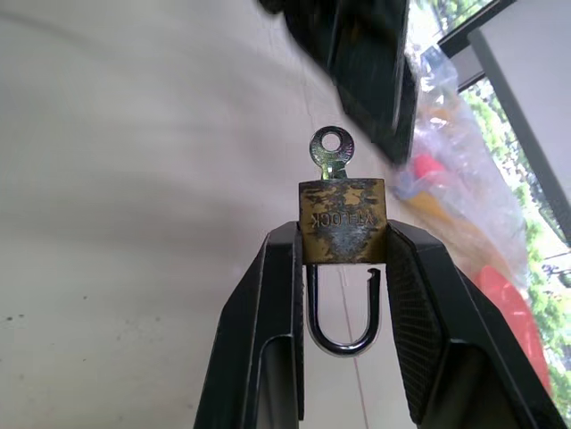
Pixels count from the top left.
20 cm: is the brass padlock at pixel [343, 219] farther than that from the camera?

No

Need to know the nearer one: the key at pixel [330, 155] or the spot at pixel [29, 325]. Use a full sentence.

Looking at the key at pixel [330, 155] and the spot at pixel [29, 325], the camera sits closer to the key at pixel [330, 155].

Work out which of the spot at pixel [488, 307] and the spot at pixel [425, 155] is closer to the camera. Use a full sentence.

Out of the spot at pixel [488, 307] and the spot at pixel [425, 155], closest to the camera is the spot at pixel [488, 307].

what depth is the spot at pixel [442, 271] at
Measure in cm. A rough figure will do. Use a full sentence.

The distance between the lens and the spot at pixel [442, 271] is 7 cm.

